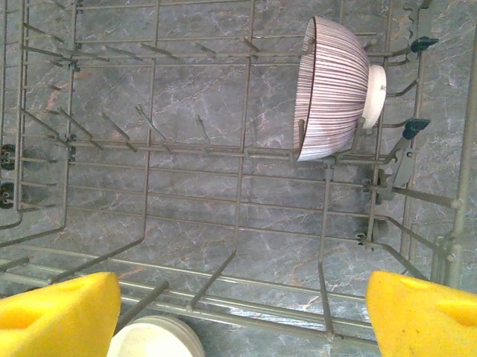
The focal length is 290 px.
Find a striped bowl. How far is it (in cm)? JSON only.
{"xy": [332, 89], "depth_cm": 18.5}
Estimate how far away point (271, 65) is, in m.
0.329
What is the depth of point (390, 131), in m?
0.305
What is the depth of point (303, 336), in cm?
16.5
